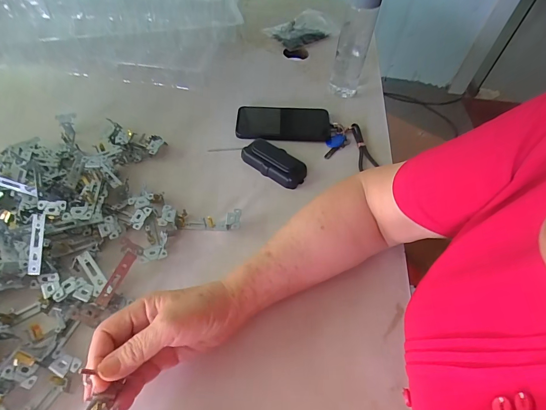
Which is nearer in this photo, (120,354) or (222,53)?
(120,354)

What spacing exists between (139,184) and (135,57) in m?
0.20

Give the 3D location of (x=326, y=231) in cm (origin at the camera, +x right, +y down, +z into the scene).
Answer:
(6.2, 3.1, 36.5)

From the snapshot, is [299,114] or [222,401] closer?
[222,401]

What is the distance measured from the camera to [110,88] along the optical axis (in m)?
0.53

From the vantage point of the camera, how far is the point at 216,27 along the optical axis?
497 millimetres

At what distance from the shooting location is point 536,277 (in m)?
0.20

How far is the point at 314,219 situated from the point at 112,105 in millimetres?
428

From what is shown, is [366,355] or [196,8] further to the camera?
[196,8]

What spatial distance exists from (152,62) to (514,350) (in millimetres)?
560

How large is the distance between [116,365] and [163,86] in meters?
0.42

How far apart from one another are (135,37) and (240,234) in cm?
35.4

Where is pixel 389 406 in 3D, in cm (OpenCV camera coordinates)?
(11.8, 20.5, 31.9)

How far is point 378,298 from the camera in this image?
385 mm

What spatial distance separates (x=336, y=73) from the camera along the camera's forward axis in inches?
25.42

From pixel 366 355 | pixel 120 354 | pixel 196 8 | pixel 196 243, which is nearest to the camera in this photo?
pixel 120 354

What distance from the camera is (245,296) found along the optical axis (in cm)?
32.5

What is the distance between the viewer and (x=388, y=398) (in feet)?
1.06

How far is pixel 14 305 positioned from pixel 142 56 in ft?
1.26

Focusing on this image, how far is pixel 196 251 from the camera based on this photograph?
414mm

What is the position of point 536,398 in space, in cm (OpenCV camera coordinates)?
(15.5, 11.4, 18.4)

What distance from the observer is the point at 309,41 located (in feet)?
2.53

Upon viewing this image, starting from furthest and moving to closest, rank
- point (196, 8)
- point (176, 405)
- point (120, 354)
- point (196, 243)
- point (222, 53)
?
1. point (222, 53)
2. point (196, 8)
3. point (196, 243)
4. point (176, 405)
5. point (120, 354)
